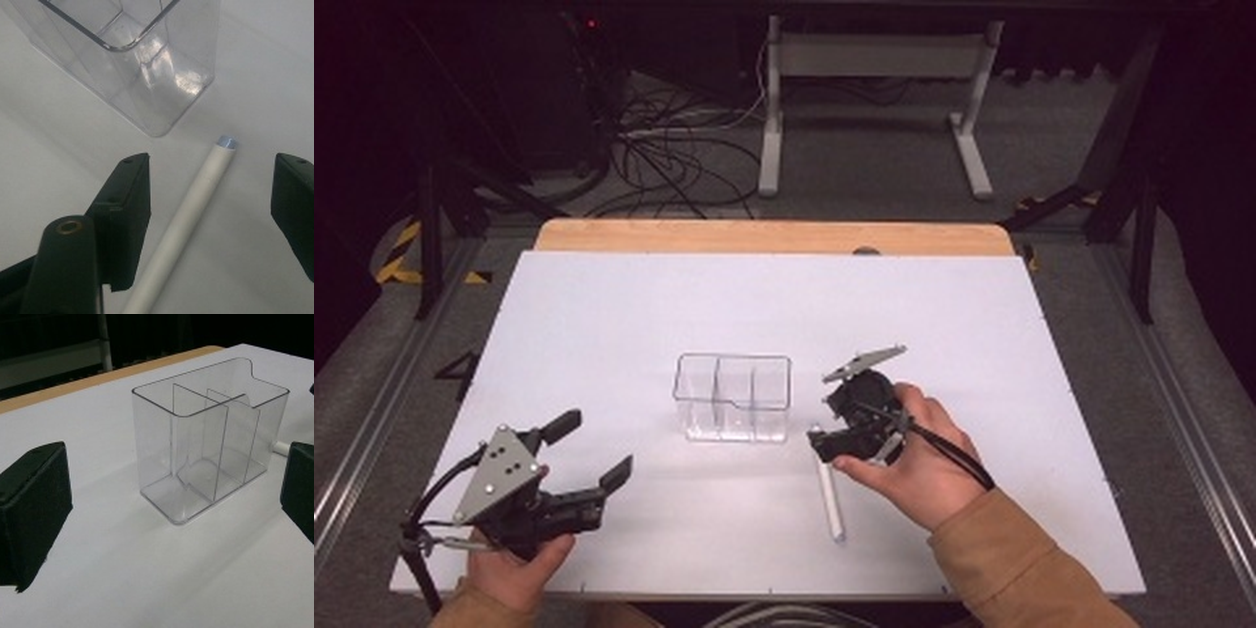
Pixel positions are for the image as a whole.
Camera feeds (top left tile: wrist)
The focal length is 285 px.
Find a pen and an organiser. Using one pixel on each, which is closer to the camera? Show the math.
Pen: pixel (193, 212), depth ~ 15.4 cm
Organiser: pixel (127, 52), depth ~ 9.3 cm
Comparison: 9.3 < 15.4
Closer: organiser
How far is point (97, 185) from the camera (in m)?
0.17
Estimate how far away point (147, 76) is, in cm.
11.4
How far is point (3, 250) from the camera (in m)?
0.16
